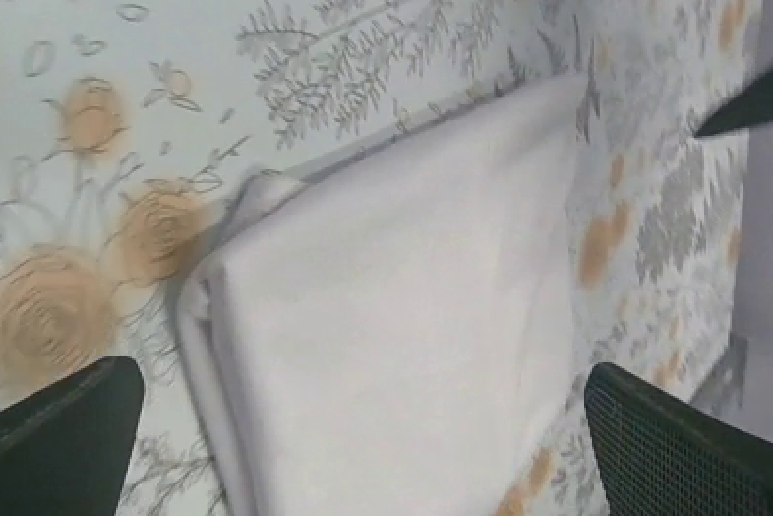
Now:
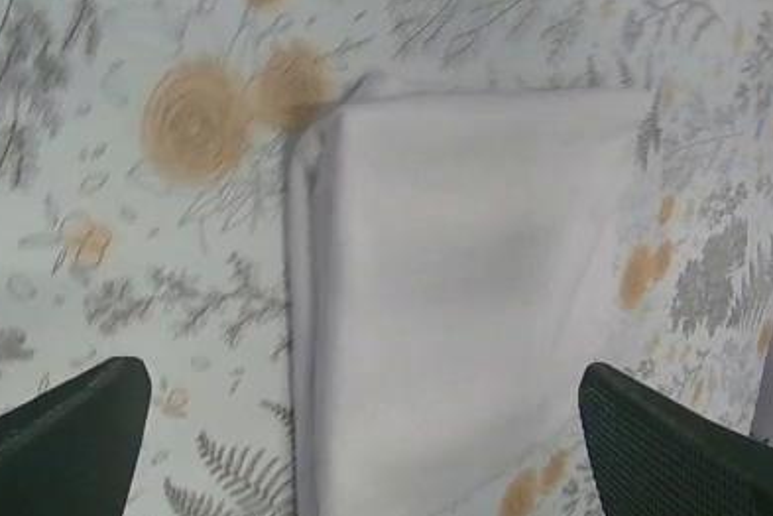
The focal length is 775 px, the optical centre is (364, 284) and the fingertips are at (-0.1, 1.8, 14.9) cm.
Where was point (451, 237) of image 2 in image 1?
[384, 323]
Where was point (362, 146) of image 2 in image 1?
[257, 283]
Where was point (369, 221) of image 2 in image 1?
[284, 357]
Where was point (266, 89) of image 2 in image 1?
[127, 247]
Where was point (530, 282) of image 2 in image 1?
[483, 322]
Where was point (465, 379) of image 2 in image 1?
[429, 451]
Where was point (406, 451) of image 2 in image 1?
out of view
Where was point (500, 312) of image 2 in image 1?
[456, 367]
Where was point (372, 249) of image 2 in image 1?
[293, 377]
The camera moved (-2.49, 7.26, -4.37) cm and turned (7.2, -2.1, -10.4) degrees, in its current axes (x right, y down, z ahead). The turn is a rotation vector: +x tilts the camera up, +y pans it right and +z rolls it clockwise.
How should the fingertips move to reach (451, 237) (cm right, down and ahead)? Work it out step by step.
Match in image 1: (384, 323)
Lens distortion: small
Without the rotation = (384, 323) rotated by (-7.2, 2.1, 10.4) degrees = (396, 427)
Disparity in y = 427 − 237 = 190 px
Pixels from centre = 427 − 284 = 143 px
Depth = (focal length × move down − pixels from centre × move ahead) / disparity = (775 × 7.26 − 143 × (-4.37)) / 190 = (5626.5 − (-624.91)) / 190 = 6251.41 / 190 = 32.9 cm
Right of the camera = (x − centre x) × depth / focal length = (451 − 364) × 32.9 / 775 = 3.7 cm
Down from the camera = (y − centre y) × depth / focal length = (237 − 284) × 32.9 / 775 = -2.0 cm
Offset = (right, down, depth) − fingertips = (3.7, -2.0, 32.9) − (-0.1, 1.8, 14.9) = (3.8, -3.8, 18.0) cm
Would the fingertips close on that exact spot? no
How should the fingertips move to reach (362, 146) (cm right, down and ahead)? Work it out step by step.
Match in image 1: (257, 283)
Lens distortion: small
Without the rotation = (257, 283) rotated by (-7.2, 2.1, 10.4) degrees = (278, 363)
Disparity in y = 363 − 146 = 217 px
Pixels from centre = 363 − 284 = 79 px
Depth = (focal length × move down − pixels from centre × move ahead) / disparity = (775 × 7.26 − 79 × (-4.37)) / 217 = (5626.5 − (-345.23)) / 217 = 5971.73 / 217 = 27.5 cm
Right of the camera = (x − centre x) × depth / focal length = (362 − 364) × 27.5 / 775 = -0.1 cm
Down from the camera = (y − centre y) × depth / focal length = (146 − 284) × 27.5 / 775 = -4.9 cm
Offset = (right, down, depth) − fingertips = (-0.1, -4.9, 27.5) − (-0.1, 1.8, 14.9) = (0.0, -6.7, 12.6) cm
Would the fingertips close on that exact spot? no
